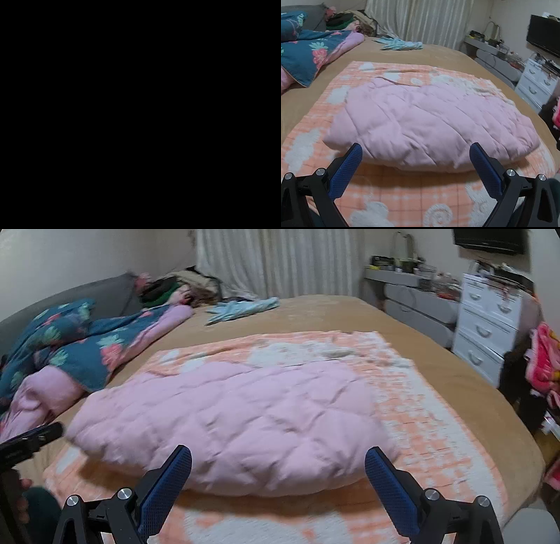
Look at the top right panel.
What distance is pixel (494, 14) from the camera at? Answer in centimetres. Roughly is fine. approx. 199 cm
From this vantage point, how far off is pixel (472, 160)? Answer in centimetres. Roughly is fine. approx. 11 cm
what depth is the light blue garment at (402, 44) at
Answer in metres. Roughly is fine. approx. 1.15 m
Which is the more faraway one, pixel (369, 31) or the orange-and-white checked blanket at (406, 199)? pixel (369, 31)
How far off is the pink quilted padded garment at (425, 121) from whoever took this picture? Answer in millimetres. approx. 250 mm
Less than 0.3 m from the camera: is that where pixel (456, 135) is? yep
